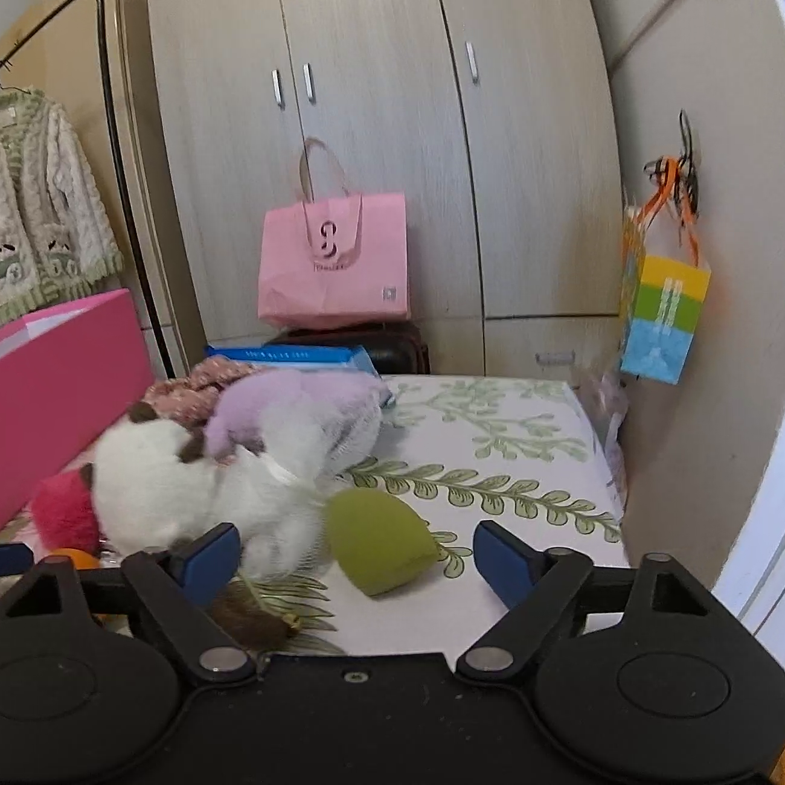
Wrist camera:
the on-screen vertical direction for getting the pink bag near (333, 257) to the box near (27, 421) is down
Moving the box near (27, 421) over to the pink bag near (333, 257) requires a horizontal shift in the frame to the right.
To place the box near (27, 421) at the black suitcase near (396, 347), the robot would have to move it horizontally to the right in the image.
In the frame, the green sponge relative to the box near (27, 421) is on the right.
the pink bag near (333, 257) is the destination; in depth from the camera, the green sponge goes farther
Sliding the pink bag near (333, 257) over to the green sponge would move it in the image in this vertical direction: down.
